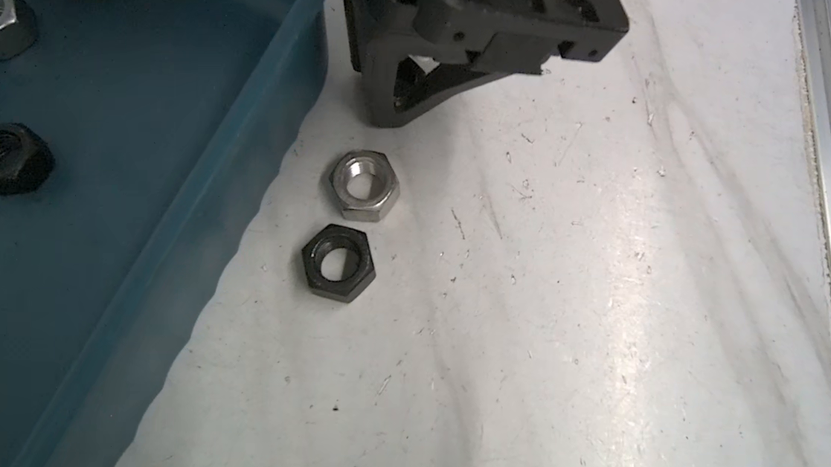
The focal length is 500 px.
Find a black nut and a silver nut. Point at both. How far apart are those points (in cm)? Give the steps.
Black nut: at (338, 237), depth ≈ 18.2 cm
Silver nut: at (367, 206), depth ≈ 18.9 cm
Offset in the image plane ≈ 1.4 cm
Depth offset = 18.9 − 18.2 = 0.7 cm
Straight-line distance = √(offset in the image plane² + depth offset²) = √(1.4² + 0.7²) = 1.6 cm
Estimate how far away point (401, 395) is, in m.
0.18
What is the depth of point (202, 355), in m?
0.17
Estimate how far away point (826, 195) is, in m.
0.24
